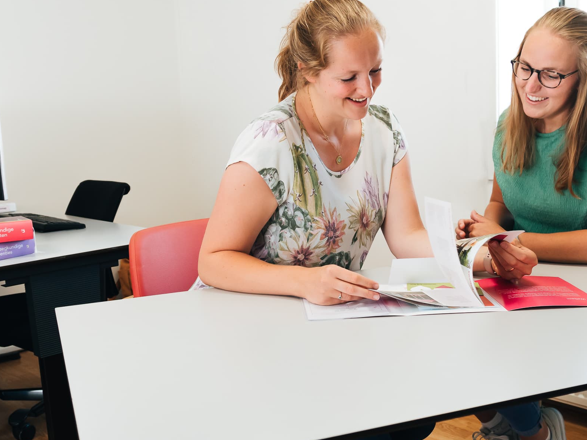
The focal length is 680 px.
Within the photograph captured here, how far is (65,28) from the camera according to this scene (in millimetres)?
3826

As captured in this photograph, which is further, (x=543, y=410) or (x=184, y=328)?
(x=543, y=410)

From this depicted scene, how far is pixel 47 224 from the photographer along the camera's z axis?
8.37 ft

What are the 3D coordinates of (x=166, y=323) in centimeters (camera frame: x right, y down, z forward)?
(-23, 19, 124)

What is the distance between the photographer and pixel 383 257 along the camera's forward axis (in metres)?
3.28

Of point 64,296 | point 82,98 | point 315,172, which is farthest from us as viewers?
point 82,98

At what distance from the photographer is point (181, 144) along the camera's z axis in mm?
4410

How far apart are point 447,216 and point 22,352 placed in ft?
10.3

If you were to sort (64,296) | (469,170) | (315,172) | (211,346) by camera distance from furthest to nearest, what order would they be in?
1. (469,170)
2. (64,296)
3. (315,172)
4. (211,346)

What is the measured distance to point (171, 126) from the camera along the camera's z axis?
435 centimetres

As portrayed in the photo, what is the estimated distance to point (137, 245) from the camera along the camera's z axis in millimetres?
1603

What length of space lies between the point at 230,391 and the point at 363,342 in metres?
0.26

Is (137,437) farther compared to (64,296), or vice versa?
(64,296)

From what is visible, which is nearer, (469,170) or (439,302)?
(439,302)

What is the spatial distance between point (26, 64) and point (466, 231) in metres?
2.89

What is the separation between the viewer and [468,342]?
108 centimetres

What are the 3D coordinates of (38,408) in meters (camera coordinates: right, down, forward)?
(-0.99, 0.73, 2.63)

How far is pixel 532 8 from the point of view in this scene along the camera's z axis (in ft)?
8.87

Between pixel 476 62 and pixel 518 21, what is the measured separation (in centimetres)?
23

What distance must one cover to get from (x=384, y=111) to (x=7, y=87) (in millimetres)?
2614

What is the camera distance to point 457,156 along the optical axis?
2.84 m

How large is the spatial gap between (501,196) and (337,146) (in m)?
0.68

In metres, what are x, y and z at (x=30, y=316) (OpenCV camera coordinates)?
(-0.79, 0.29, 2.04)
